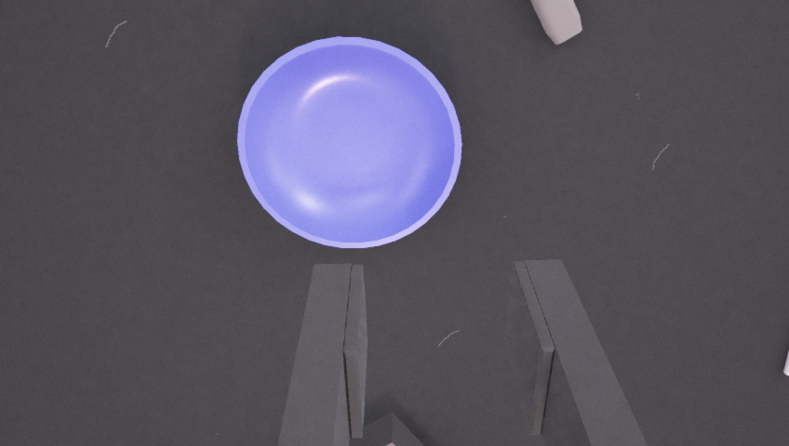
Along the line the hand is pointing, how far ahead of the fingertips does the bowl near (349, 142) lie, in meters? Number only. 0.160
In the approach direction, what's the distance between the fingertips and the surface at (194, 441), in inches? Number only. 6.2
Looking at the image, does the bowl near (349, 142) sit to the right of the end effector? No
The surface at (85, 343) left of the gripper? Yes
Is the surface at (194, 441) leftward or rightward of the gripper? left
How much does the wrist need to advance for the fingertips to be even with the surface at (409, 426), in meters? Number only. 0.158
